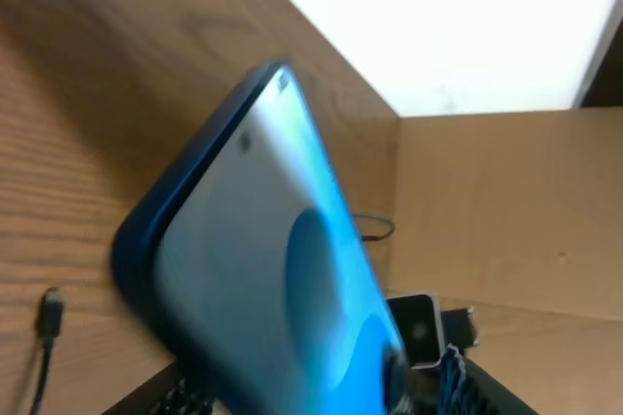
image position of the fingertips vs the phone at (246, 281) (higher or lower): Lower
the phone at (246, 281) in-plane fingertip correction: Left 1.5 centimeters, up 3.0 centimeters
